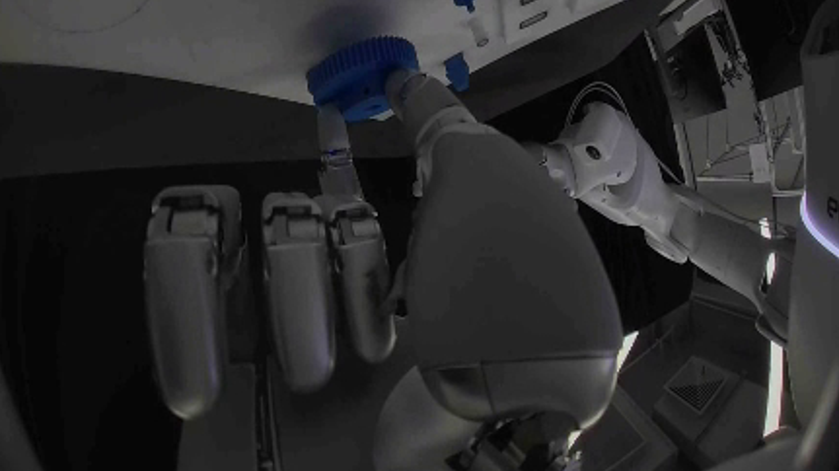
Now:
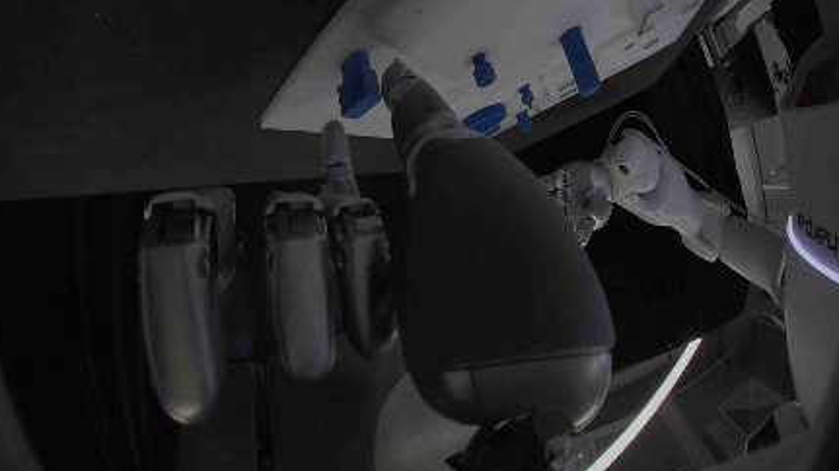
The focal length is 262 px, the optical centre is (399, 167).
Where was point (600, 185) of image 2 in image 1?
[559, 176]
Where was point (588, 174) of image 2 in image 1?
[544, 160]
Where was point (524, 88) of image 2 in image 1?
out of view
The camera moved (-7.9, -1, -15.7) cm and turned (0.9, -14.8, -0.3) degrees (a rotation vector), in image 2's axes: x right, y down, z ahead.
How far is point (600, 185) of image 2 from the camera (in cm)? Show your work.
In image 1: (559, 176)
Lens distortion: too large to triangulate
Depth ≈ 39.5 cm
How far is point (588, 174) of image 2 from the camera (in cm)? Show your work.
In image 1: (544, 160)
Lens distortion: too large to triangulate
Depth ≈ 40.3 cm
